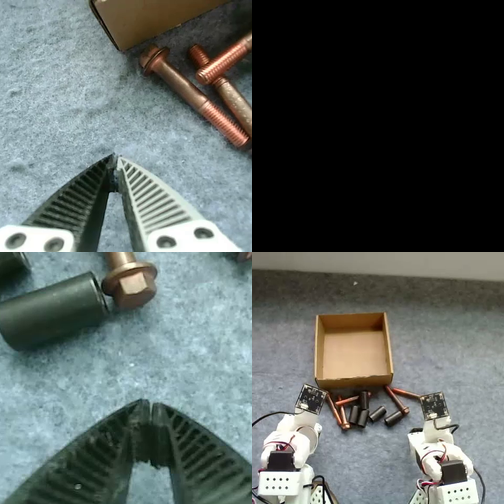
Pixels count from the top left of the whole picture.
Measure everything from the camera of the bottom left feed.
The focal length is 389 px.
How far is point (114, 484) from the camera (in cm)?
9.1
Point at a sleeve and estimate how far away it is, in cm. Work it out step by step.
Pixel: (51, 309)
Edges: (0, 331), (102, 296)
Apparent size = √((102 - 0)² + (331 - 296)²) = 108 px
Actual size ≈ 3.5 cm
Depth = focal length · actual size / apparent size = 389 · 3.5 / 108 = 12.6 cm
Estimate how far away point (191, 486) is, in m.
0.09
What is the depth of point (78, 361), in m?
0.14
